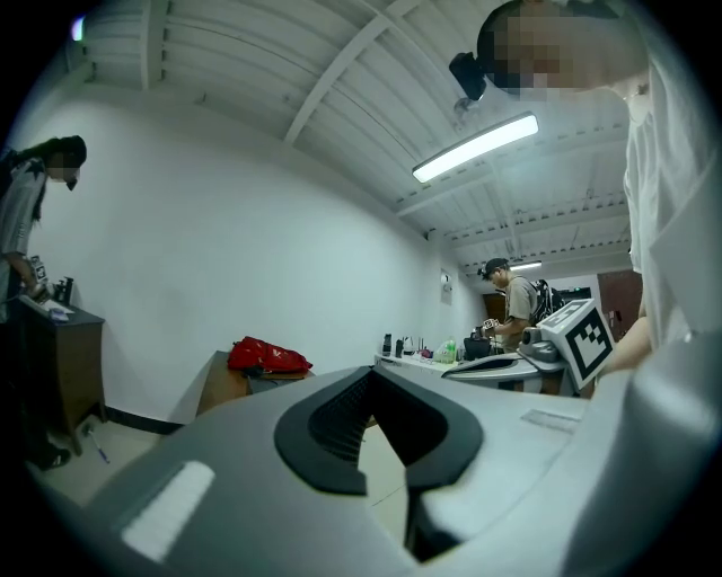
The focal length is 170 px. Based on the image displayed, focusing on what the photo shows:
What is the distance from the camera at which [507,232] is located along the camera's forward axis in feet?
7.97

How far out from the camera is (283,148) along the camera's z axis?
1.31 m

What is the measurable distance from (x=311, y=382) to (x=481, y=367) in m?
0.20

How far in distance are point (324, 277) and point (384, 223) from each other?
46.49 inches

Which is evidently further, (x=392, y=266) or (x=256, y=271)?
(x=392, y=266)

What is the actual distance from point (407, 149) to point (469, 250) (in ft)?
9.39

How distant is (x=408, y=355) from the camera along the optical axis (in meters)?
1.88

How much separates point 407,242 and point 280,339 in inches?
84.63

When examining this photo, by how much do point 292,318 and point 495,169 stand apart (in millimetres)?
2388

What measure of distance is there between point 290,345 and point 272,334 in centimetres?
17.5

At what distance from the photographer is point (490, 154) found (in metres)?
1.15

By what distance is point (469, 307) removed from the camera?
4.26 metres

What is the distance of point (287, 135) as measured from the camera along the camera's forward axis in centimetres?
124.9

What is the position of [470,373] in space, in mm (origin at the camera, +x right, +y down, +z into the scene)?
(124, 100, 167)

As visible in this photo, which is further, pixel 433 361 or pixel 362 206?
pixel 362 206

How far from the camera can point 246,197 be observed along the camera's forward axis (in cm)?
110.2

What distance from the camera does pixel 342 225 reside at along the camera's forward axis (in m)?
1.72

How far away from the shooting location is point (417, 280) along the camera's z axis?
260.2 centimetres

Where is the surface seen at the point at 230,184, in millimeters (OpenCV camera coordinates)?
(-1045, -813, 1013)

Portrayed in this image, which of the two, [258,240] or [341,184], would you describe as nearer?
[258,240]

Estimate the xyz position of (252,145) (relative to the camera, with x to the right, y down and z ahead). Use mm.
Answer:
(-1006, -1279, 1102)

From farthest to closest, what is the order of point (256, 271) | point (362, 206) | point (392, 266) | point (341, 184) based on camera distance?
point (392, 266), point (362, 206), point (341, 184), point (256, 271)

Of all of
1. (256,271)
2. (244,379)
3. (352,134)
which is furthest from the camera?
(352,134)
